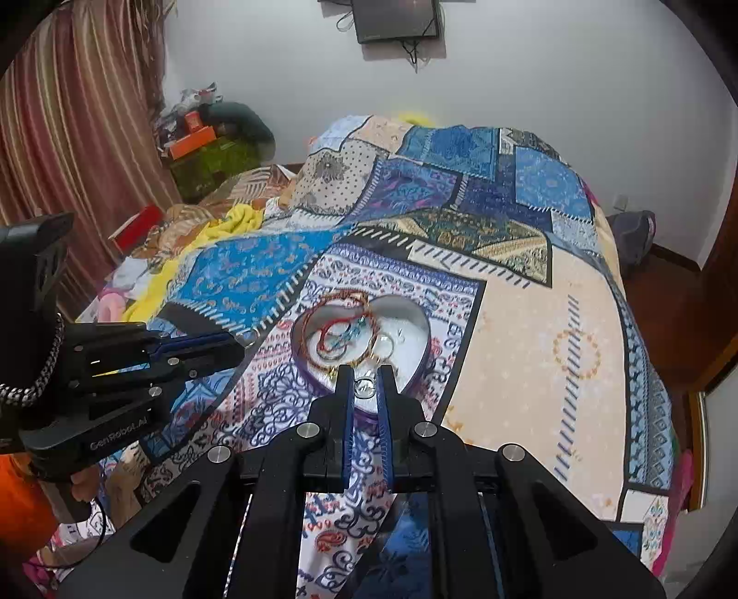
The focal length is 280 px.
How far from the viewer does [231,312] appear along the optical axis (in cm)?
27.4

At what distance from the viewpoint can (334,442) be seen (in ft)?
0.250

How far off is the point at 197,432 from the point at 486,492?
0.727 ft

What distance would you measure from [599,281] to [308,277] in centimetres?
34.4

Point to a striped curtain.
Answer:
[69, 115]

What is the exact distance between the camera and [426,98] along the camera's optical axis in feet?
3.673

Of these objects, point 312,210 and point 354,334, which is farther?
point 312,210

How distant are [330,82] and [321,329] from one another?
1.576 m

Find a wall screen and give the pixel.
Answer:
[396, 18]

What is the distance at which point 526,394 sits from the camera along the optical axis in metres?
0.184

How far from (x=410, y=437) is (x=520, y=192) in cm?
64.6

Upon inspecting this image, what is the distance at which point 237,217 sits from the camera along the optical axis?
660mm

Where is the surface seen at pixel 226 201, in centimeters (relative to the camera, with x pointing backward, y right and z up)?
(-104.0, -55.2, 43.0)

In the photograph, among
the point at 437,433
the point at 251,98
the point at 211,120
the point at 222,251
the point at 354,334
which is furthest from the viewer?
the point at 251,98

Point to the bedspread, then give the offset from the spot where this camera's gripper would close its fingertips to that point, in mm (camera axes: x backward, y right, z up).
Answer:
[530,349], offset (-81, 144, -2)

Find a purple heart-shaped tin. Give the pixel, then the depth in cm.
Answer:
(417, 377), 17.5 cm

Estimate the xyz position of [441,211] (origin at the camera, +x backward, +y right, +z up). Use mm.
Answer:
(-346, 107, 121)

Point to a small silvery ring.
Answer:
(364, 386)

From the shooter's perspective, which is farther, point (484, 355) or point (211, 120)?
point (211, 120)

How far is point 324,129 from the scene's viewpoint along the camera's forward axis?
4.693ft

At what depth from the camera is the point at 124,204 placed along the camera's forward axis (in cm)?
128.2

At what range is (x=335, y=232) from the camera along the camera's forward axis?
1.188 ft
